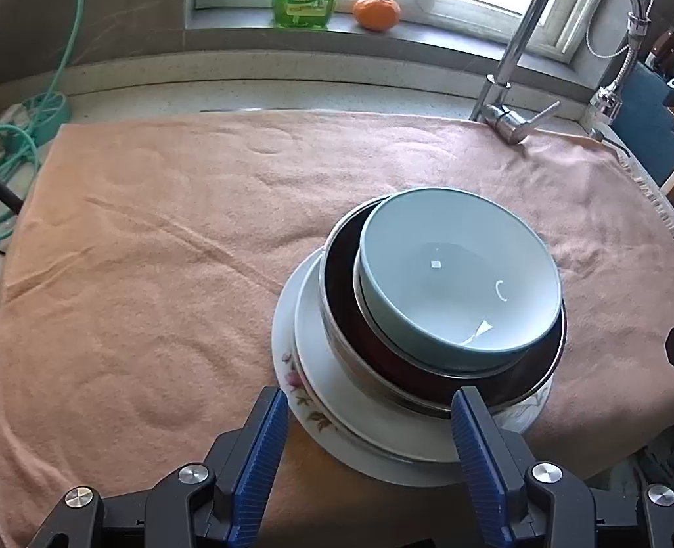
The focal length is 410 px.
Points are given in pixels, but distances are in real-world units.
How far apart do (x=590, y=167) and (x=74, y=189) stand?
2.234ft

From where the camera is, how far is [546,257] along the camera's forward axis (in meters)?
0.205

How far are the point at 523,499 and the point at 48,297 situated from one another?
345 mm

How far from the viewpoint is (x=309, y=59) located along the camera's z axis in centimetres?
56.4

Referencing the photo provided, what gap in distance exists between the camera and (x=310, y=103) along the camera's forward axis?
1.805 ft

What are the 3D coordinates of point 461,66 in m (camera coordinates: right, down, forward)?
(0.209, -0.365, 0.616)

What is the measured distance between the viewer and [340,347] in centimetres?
18.9

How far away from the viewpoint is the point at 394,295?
0.622ft

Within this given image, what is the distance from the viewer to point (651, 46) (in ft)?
1.735

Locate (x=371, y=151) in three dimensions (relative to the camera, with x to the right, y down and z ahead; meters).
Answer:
(0.037, -0.137, 0.435)

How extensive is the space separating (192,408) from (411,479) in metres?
0.149

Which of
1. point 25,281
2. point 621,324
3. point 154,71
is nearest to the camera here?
point 25,281

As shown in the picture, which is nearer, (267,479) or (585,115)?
(267,479)

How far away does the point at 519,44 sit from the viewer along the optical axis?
436 millimetres

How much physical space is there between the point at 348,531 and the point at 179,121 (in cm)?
44.4

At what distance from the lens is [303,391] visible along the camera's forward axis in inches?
9.53

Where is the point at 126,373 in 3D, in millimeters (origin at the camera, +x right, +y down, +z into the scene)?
(-150, 68, 252)

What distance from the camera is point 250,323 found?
0.291m

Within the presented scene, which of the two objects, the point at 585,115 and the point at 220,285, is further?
the point at 585,115

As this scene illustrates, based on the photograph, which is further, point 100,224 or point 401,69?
point 401,69

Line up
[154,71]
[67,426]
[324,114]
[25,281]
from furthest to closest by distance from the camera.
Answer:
[154,71] → [324,114] → [25,281] → [67,426]

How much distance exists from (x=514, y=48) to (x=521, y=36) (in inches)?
0.81

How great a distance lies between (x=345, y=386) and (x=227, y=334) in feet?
0.345
